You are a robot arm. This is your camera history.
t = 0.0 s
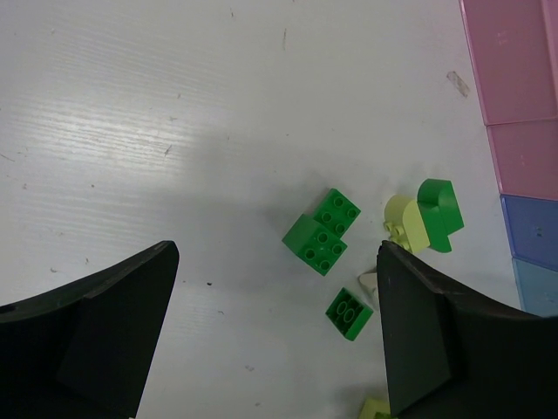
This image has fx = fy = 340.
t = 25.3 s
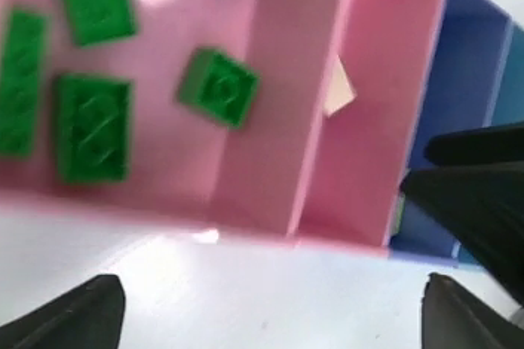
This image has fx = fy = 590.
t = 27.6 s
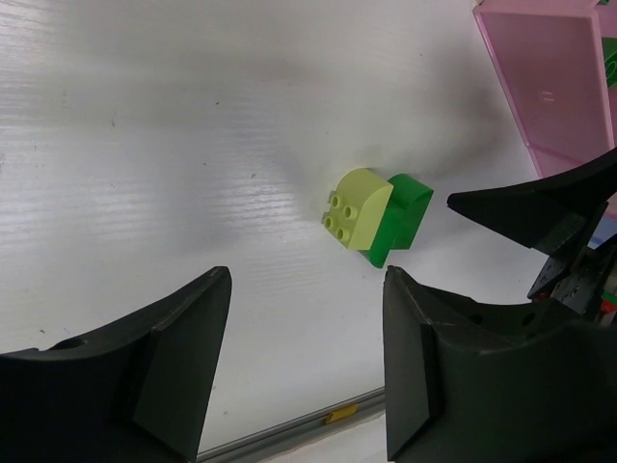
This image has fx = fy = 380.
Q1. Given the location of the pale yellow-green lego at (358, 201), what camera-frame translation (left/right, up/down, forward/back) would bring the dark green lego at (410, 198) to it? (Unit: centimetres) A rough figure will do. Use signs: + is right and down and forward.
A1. [-4, +0, -2]

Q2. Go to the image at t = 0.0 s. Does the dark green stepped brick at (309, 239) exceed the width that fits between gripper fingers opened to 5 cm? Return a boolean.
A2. false

